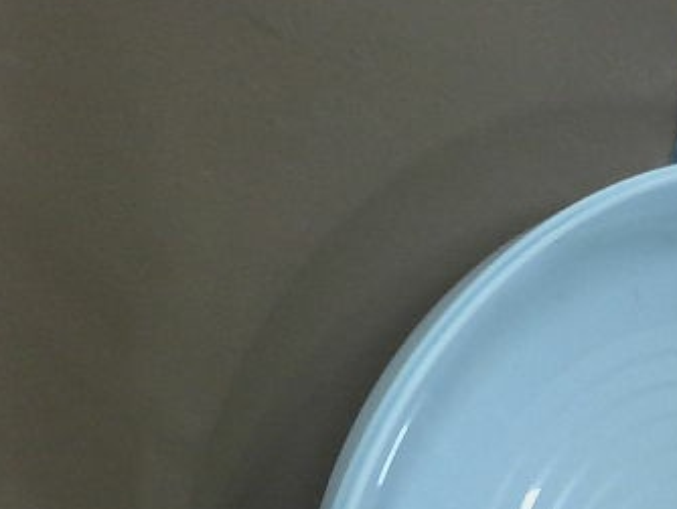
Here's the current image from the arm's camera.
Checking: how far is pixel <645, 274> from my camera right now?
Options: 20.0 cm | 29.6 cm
20.0 cm
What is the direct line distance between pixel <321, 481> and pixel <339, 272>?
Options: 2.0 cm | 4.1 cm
4.1 cm
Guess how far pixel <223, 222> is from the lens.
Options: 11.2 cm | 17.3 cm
17.3 cm
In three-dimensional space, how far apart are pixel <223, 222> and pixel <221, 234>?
0.2 cm
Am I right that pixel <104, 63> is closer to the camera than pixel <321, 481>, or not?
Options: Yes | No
Yes
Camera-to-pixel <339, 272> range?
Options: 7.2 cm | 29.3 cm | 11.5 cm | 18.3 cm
18.3 cm
